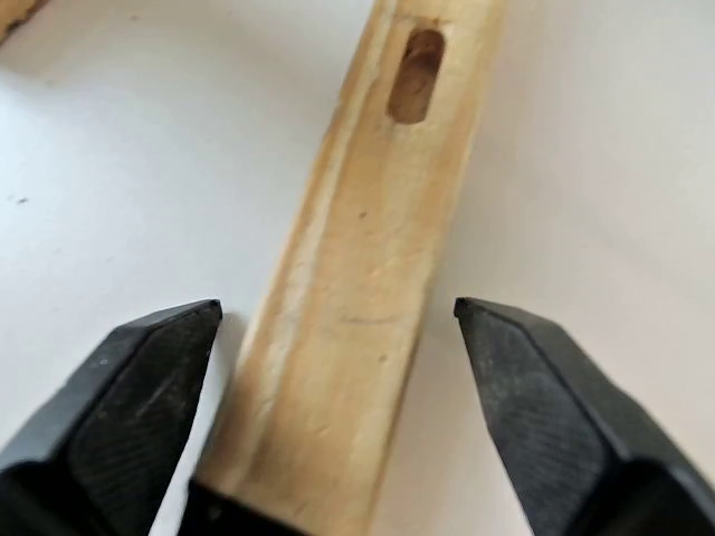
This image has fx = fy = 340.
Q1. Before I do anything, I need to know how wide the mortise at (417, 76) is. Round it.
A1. My estimate is 1 cm.

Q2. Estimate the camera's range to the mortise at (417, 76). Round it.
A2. Looks like 10 cm.

